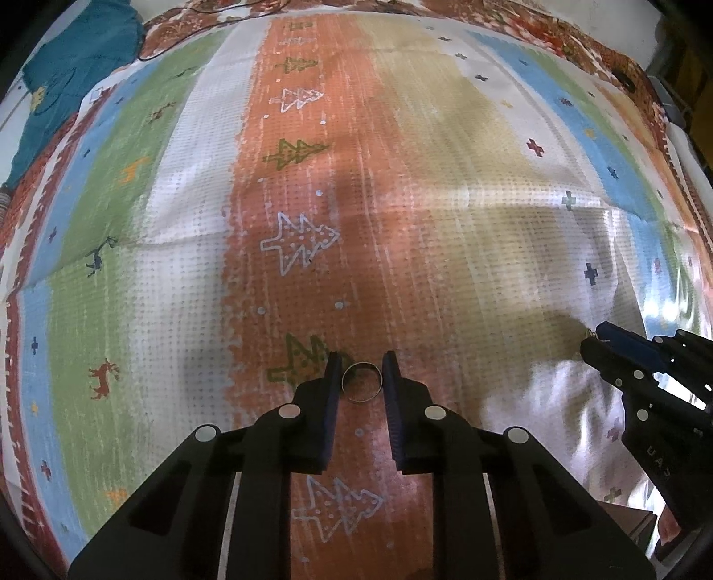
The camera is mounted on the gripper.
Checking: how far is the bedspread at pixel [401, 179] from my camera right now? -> Approximately 152 millimeters.
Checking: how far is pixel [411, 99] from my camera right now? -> Approximately 180 millimeters.
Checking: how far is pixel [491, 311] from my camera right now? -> Approximately 134 millimeters.
